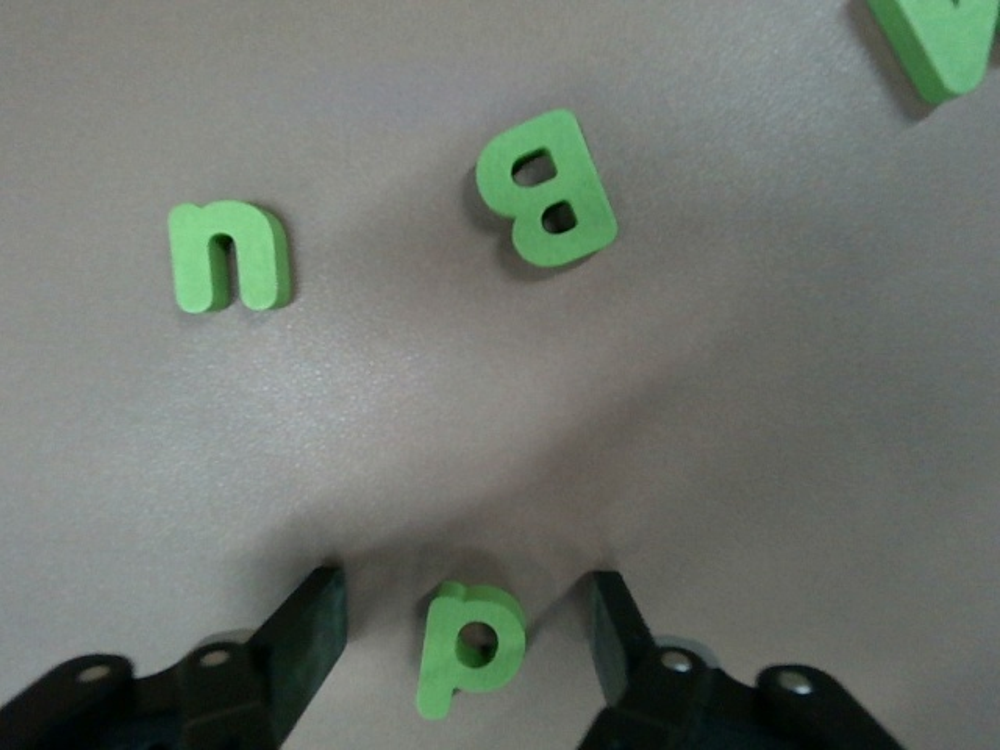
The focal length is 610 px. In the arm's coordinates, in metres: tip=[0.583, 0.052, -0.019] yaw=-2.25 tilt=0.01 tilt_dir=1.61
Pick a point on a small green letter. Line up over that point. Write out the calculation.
Small green letter: pixel (453, 664)
Going straight down, the gripper lands at: (466, 610)
Error right in the image ≈ -0.002 m
Error up in the image ≈ -0.004 m
Image right, in the arm's axes = (cos(yaw), sin(yaw)) = (cos(-2.25), sin(-2.25)) = (-0.628, -0.778)
Image up, in the arm's axes = (-sin(yaw), cos(yaw)) = (0.778, -0.628)
Move = error right · image right + error up · image up = -0.002 · (-0.628, -0.778) + (-0.004) · (0.778, -0.628) = (-0.002, 0.004) m
New position = tip + move = (0.583, 0.052) + (-0.002, 0.004) = (0.581, 0.056) m
Length of the move = √((-0.002)² + 0.004²) = 0.004 m
Lined up before the move (within 0.02 m)? 0.004 < 0.02, so yes
